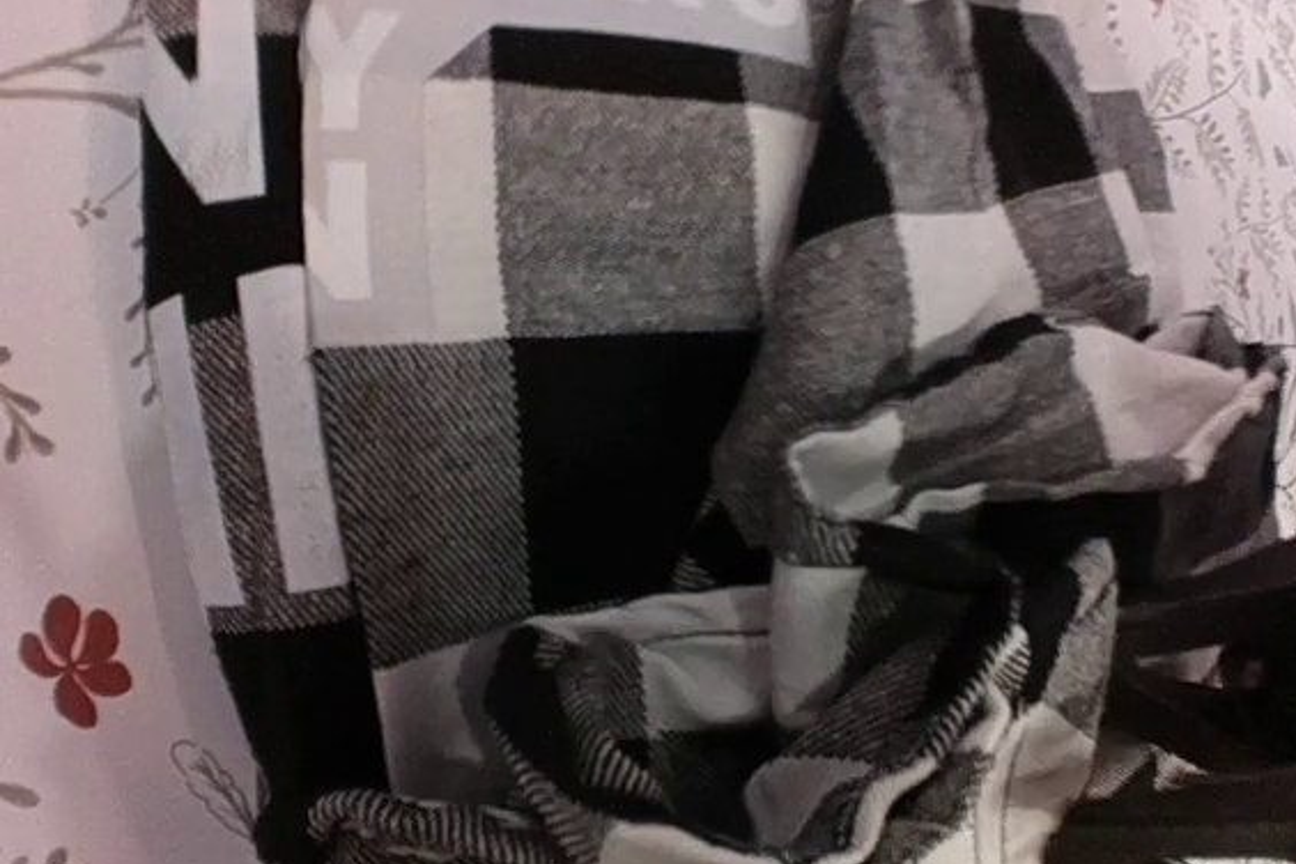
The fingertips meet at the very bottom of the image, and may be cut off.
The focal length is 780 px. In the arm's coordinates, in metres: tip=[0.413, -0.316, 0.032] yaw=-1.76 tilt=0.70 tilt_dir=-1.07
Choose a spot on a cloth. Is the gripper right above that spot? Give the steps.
Cloth: pixel (610, 214)
Where the gripper would land: (730, 859)
Gap right in the image ≈ -0.009 m
Gap up in the image ≈ 0.085 m
Image right, in the arm's axes = (cos(yaw), sin(yaw)) = (cos(-1.76), sin(-1.76)) = (-0.188, -0.982)
Image up, in the arm's axes = (-sin(yaw), cos(yaw)) = (0.982, -0.188)
Move = gap right · image right + gap up · image up = -0.009 · (-0.188, -0.982) + 0.085 · (0.982, -0.188) = (0.085, -0.007) m
New position = tip + move = (0.413, -0.316) + (0.085, -0.007) = (0.498, -0.323) m
Distance to move = √(0.085² + (-0.007)²) = 0.085 m
Lined up (within 0.02 m)? 0.085 ≥ 0.02, so no
